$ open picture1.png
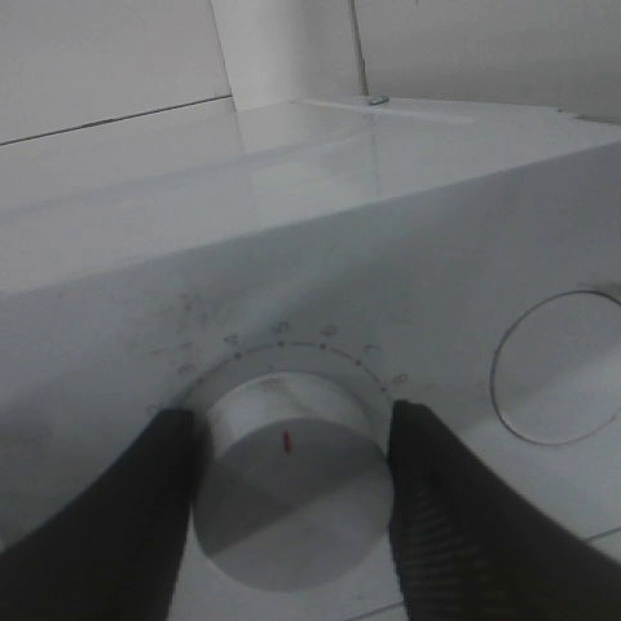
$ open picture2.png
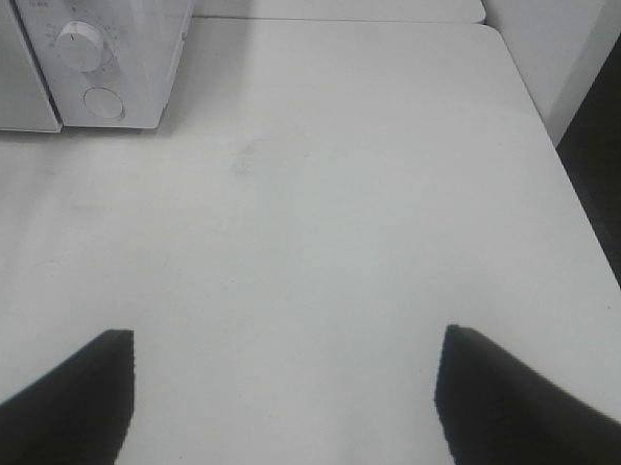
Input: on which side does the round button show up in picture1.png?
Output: right
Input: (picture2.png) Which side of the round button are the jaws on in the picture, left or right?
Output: right
